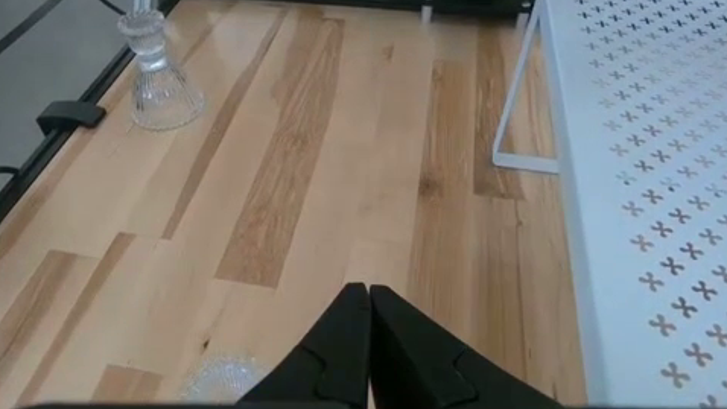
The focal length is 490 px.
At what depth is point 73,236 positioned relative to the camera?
359 millimetres

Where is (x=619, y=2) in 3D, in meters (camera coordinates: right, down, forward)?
(0.144, -0.114, 0.296)

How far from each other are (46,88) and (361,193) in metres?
1.990

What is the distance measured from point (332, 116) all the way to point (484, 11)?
0.790ft

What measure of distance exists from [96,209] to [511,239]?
1.058 feet

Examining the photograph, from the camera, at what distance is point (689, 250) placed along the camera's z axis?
178 millimetres

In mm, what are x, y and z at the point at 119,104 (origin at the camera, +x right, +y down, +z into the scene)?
(-239, -98, 469)

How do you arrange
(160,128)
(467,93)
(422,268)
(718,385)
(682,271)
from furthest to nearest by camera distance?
(467,93), (160,128), (422,268), (682,271), (718,385)

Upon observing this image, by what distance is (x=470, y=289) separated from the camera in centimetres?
34.5

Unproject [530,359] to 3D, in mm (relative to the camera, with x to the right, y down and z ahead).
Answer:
(102, 96, 313)

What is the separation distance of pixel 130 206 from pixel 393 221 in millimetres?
209

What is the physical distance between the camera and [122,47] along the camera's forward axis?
533 mm

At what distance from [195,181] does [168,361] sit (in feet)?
0.521

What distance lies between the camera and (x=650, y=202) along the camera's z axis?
19.2 centimetres

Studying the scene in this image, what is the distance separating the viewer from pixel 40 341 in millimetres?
301

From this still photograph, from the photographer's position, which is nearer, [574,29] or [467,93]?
[574,29]

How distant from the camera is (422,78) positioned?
20.14 inches

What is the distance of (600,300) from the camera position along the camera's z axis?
161mm

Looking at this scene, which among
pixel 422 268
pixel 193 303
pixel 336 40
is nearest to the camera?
pixel 193 303

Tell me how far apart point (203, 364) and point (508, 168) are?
11.28 inches

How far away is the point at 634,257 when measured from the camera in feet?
0.570

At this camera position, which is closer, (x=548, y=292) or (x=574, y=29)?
(x=574, y=29)

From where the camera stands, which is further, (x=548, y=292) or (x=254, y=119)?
(x=254, y=119)
